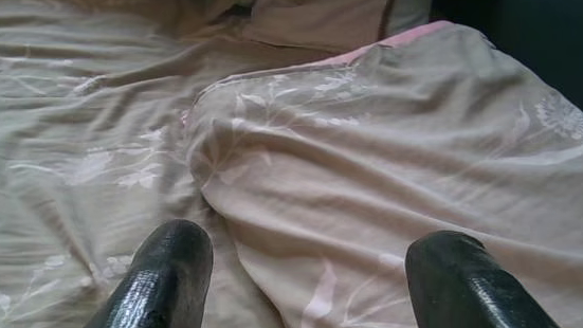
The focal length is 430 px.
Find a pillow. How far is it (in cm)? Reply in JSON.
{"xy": [331, 13], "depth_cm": 67.7}
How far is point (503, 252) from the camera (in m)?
0.319
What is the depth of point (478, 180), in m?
0.371
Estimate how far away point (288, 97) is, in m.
0.431
